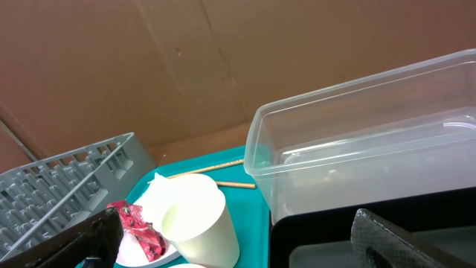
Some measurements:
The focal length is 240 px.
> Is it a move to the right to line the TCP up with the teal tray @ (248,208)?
Yep
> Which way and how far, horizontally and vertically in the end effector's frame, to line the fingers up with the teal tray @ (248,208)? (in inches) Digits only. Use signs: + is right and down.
0.7, 7.1
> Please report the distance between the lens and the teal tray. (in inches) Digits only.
14.1
